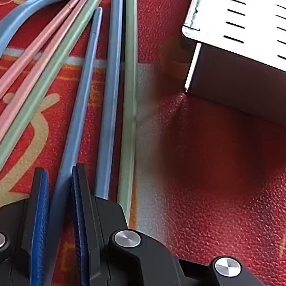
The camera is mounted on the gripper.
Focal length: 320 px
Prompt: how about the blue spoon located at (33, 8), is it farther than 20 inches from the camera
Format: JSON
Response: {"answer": false}

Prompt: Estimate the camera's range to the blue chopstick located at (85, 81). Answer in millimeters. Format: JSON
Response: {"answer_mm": 157}

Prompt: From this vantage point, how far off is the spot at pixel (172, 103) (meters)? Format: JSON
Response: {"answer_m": 0.158}

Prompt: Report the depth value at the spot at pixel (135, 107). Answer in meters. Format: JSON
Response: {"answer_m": 0.150}

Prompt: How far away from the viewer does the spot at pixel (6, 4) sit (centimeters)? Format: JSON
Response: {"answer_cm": 18.9}

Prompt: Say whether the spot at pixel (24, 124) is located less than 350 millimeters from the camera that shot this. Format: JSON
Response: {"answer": true}

